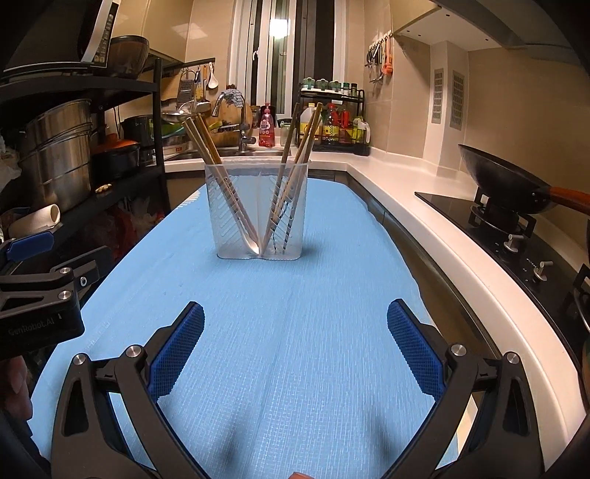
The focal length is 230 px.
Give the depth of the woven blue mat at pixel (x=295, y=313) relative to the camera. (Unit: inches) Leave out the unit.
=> 10.3
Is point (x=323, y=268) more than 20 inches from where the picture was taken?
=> No.
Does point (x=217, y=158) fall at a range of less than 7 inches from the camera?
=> No.
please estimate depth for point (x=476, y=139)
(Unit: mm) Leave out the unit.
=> 699
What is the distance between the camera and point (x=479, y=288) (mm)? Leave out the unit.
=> 221
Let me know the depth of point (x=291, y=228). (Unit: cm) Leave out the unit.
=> 34.2
